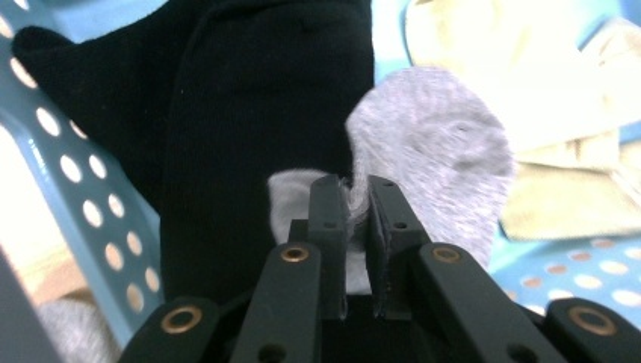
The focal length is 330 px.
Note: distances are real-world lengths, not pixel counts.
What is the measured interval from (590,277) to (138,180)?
19.5 cm

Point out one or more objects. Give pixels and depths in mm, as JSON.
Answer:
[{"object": "grey sock", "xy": [431, 159], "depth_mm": 129}, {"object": "black sock", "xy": [250, 114], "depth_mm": 129}]

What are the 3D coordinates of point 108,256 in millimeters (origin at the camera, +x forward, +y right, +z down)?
(100, -65, 23)

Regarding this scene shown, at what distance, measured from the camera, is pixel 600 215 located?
0.157 meters

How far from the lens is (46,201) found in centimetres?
8.7

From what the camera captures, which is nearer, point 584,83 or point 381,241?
point 381,241

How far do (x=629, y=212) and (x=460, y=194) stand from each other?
0.308 ft

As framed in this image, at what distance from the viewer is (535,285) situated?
0.152 m

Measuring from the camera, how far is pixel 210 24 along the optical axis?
0.397 feet

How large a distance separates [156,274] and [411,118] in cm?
11.6

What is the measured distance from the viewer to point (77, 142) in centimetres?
10.6

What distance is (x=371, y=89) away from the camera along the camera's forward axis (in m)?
0.130

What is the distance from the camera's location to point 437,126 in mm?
131

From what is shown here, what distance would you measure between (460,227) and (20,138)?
0.141m

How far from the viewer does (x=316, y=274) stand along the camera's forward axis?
64 mm

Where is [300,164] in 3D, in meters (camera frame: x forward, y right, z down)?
(0.136, -0.008, -0.007)

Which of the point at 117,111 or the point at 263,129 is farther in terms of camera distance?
the point at 263,129

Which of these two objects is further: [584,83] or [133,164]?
[584,83]
